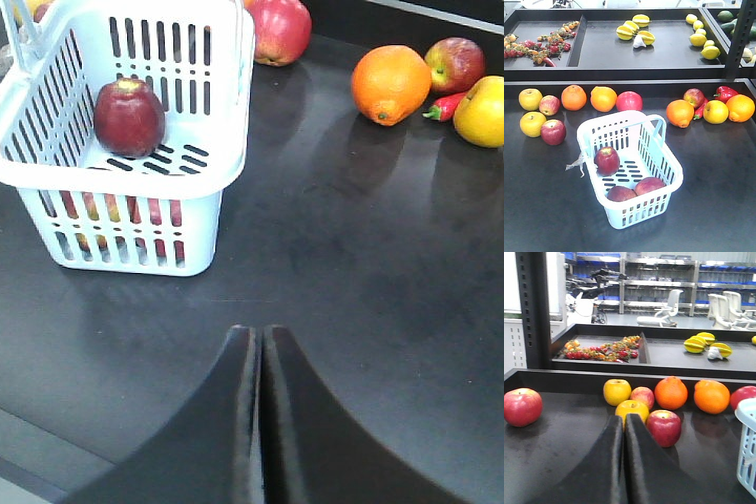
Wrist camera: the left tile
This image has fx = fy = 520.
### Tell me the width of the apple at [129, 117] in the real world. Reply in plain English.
The width across the apple at [129, 117] works out to 7.2 centimetres.

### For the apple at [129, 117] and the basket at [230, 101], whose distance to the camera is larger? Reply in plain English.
Out of the apple at [129, 117] and the basket at [230, 101], the one further from the camera is the apple.

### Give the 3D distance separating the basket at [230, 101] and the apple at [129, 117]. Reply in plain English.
distance from the basket at [230, 101] to the apple at [129, 117] is roughly 14.1 centimetres

